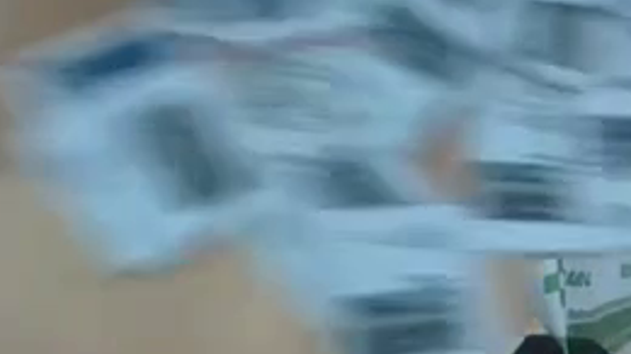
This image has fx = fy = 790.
1. How far does the white packet seen at (588, 313) lie from the point of view of this shot?
A: 0.249 m
B: 0.156 m
A
2. the depth at the spot at (214, 350)?
A: 0.442 m
B: 1.531 m
C: 0.237 m
D: 0.822 m
C
3. Checking: how far is the spot at (132, 253) from my camera right now?
A: 0.088 m
B: 0.146 m
C: 0.244 m
C
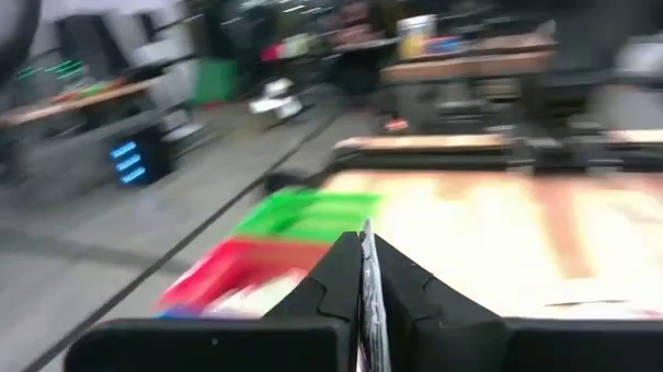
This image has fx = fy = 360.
4. How far does the spot at (77, 58) lie from the point of view of this shot?
A: 0.785 m
B: 1.626 m
C: 0.379 m
D: 3.369 m
D
5. the depth at the spot at (272, 208)?
A: 0.293 m
B: 0.465 m
C: 0.184 m
D: 0.739 m
B
6. Checking: how far is the spot at (575, 47) from my camera right now?
A: 0.467 m
B: 0.295 m
C: 0.186 m
D: 0.742 m
A
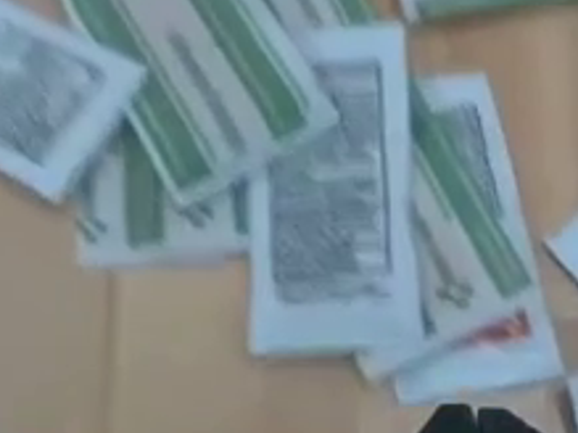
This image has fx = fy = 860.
7. How far does the spot at (505, 77) lie from the point of view of this shot?
A: 1.728 m
B: 0.800 m
C: 0.371 m
D: 0.172 m
D
8. the depth at the spot at (457, 146)?
A: 0.694 m
B: 0.166 m
C: 0.340 m
D: 1.417 m
B
9. Checking: how far is the spot at (93, 339) from my camera right now?
A: 0.157 m
B: 0.228 m
C: 0.332 m
A
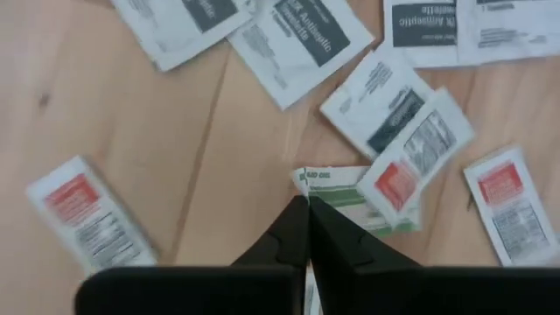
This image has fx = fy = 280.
10. How far does the green-edged packet seen at (351, 197) lie from the point of view of this shot?
A: 0.141 m
B: 0.290 m
A
11. the depth at the spot at (69, 297)?
A: 0.135 m
B: 0.265 m
A
12. Checking: how far is the spot at (177, 22) from my camera right now?
A: 0.131 m
B: 0.232 m
A
